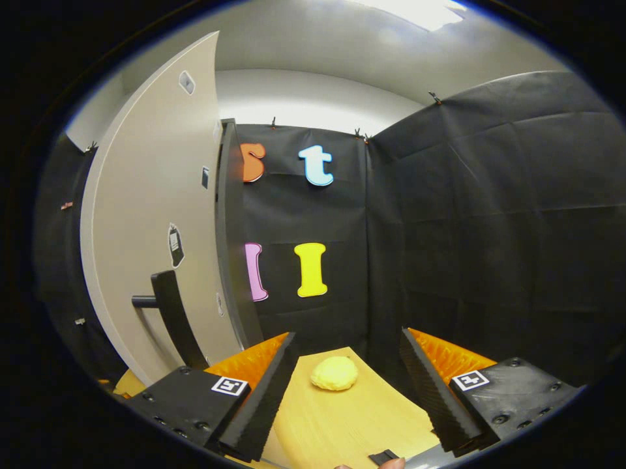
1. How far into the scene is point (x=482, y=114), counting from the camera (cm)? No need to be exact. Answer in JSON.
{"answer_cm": 42}
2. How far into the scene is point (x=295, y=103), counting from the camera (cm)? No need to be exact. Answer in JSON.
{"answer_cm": 119}
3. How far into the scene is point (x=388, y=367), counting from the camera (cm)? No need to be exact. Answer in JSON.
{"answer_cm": 98}
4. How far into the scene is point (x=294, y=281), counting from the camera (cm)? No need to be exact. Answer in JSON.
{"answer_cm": 107}
